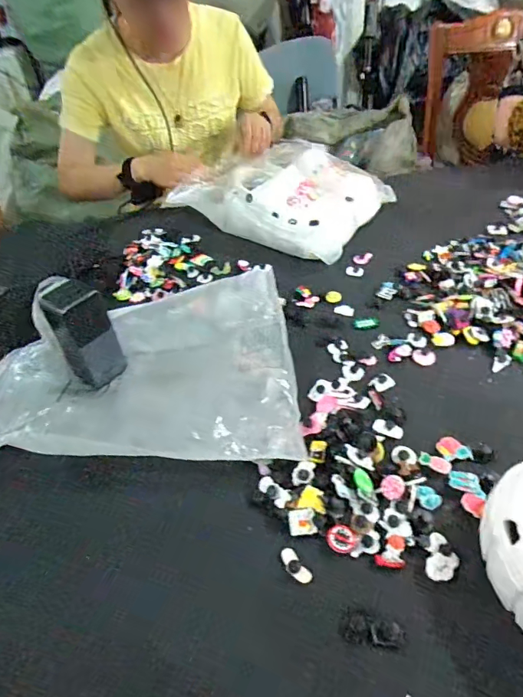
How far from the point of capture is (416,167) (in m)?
1.216

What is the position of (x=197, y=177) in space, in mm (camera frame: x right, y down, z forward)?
(-119, -319, 815)

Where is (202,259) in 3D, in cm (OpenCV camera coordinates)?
(-10.3, -15.5, 75.8)

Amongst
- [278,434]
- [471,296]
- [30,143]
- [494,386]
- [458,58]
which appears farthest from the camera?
[30,143]

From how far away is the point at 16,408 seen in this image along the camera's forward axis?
461 mm

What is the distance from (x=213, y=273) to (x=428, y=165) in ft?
2.723

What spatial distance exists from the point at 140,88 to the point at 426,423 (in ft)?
2.757

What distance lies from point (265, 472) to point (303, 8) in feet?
8.202

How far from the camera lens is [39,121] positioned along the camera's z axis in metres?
1.699

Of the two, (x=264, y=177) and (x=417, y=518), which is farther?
(x=264, y=177)

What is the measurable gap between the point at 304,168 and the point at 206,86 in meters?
0.347

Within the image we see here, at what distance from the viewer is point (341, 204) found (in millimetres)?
735

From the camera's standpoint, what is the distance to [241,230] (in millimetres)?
797

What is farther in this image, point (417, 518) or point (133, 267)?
point (133, 267)

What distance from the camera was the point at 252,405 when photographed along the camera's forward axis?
493 mm

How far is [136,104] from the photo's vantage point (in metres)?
0.904

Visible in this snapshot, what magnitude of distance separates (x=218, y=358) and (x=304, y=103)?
6.130 feet

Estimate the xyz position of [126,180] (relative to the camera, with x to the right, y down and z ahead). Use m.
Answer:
(-0.278, -0.346, 0.900)

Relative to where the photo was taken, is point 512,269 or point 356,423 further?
point 512,269

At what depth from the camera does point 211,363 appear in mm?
583

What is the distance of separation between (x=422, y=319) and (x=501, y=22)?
1.238 metres

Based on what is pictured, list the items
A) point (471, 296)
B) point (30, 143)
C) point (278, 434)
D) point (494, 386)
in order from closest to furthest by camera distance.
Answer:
1. point (278, 434)
2. point (494, 386)
3. point (471, 296)
4. point (30, 143)

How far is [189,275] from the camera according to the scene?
71.6 cm
